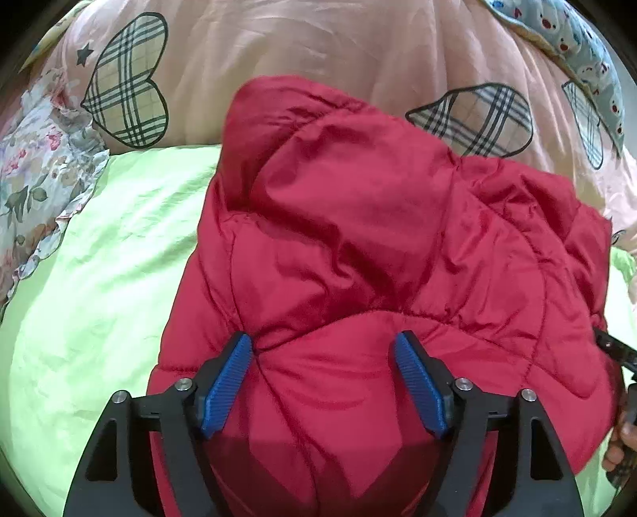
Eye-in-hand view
Prompt: So how far away from us is pixel (242,205) in this picture? In meters, please.
Response: about 0.144 metres

Prompt: Pixel (300,214) is how far from the camera? In meters, please.
Response: about 0.122 metres

Prompt: pixel (130,193) vs pixel (240,248), which is further away
Response: pixel (130,193)

Prompt: what's the gap in depth from pixel (389,392) to pixel (140,263)
In meters, please.
Response: about 0.098 metres

